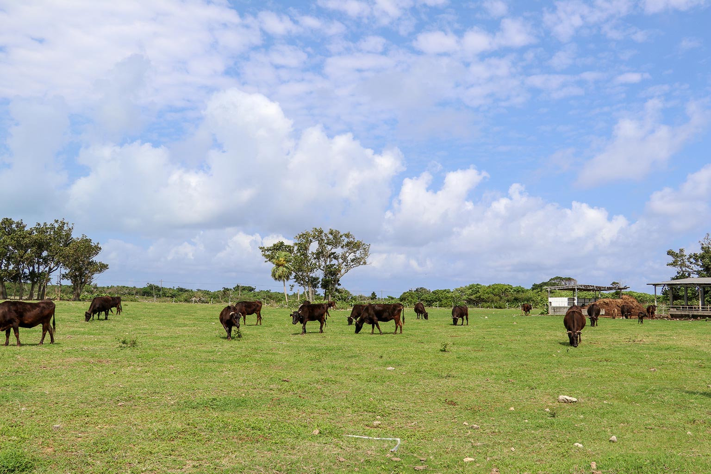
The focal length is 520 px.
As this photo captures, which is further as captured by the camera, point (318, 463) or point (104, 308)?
point (104, 308)

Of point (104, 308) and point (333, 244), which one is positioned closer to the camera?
point (104, 308)

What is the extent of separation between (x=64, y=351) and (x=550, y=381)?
47.8 ft

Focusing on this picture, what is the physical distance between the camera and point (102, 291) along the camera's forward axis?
251ft

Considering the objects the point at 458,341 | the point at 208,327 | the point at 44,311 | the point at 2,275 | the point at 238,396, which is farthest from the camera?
the point at 2,275

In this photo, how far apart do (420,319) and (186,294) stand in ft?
154

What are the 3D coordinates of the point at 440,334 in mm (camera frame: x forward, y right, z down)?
(25719, 4237, 4883)

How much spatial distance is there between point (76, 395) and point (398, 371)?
25.9 feet

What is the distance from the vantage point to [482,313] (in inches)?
2073

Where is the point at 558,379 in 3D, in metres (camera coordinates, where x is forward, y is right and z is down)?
(13.59, 5.35, 3.75)

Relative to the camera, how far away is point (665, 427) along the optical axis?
30.3 ft

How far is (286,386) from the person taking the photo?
12008 mm

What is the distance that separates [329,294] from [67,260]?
3639cm

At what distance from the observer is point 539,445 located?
8.20m

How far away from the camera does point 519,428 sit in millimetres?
9133

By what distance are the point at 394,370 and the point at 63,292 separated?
76042 mm

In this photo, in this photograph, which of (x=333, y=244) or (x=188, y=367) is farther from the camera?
(x=333, y=244)

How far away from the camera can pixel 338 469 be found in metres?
7.15

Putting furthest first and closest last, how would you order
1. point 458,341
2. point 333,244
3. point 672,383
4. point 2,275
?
point 333,244, point 2,275, point 458,341, point 672,383

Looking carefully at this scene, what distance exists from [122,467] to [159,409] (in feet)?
9.12

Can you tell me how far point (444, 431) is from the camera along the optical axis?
29.2ft

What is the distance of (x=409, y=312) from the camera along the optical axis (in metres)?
53.2

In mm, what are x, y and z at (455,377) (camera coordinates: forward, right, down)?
(13734, 2669, 3730)
